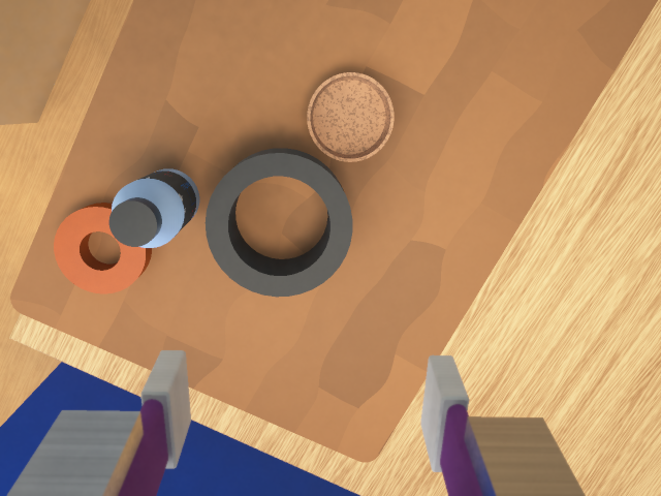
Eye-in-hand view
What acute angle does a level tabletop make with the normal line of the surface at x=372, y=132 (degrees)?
90
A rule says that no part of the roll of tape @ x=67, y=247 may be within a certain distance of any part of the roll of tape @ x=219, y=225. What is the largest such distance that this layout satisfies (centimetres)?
6
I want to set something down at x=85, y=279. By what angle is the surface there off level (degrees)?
0
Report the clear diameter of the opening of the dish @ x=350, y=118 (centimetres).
6
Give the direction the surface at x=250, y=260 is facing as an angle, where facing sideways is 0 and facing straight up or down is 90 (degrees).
1
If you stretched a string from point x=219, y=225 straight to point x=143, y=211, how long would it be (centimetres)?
7
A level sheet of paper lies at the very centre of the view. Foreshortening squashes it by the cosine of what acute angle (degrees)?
15
